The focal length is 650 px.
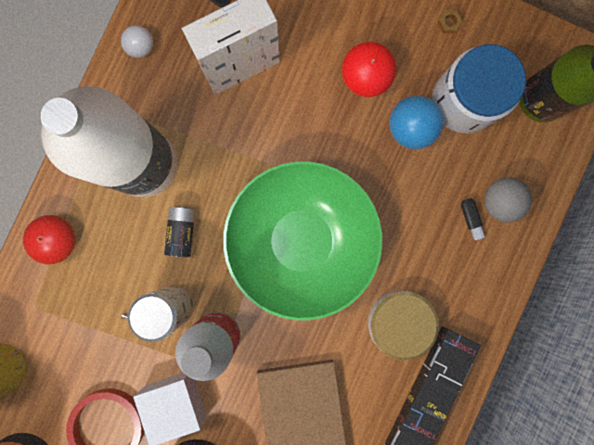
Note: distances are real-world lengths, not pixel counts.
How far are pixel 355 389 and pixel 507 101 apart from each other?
0.400 metres

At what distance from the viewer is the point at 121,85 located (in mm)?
848

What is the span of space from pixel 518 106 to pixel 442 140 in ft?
0.360

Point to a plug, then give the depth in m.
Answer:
(472,218), 0.834 m

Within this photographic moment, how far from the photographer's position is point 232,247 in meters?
0.802

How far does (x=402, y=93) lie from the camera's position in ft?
2.797

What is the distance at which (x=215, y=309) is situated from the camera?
2.755 feet

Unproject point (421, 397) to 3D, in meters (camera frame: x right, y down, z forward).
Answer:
(0.153, 0.215, 0.802)

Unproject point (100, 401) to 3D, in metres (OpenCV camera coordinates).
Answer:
(-0.250, 0.229, 0.834)

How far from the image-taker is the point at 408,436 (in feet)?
2.624

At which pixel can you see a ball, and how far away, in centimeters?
(508, 199), 79.4 centimeters

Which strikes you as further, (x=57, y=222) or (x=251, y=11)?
(x=57, y=222)

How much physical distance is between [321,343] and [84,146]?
0.411m

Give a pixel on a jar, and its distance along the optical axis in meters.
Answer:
(480, 88), 0.742 meters

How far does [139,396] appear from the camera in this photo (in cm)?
77.3

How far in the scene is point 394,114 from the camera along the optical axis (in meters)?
0.803

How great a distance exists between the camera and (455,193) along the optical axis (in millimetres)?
849

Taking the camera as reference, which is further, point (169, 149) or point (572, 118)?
point (572, 118)

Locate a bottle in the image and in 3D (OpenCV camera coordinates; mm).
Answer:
(208, 347), at (-91, 128, 671)

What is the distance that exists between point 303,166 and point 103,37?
31.6cm

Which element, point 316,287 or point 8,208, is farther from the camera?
point 8,208
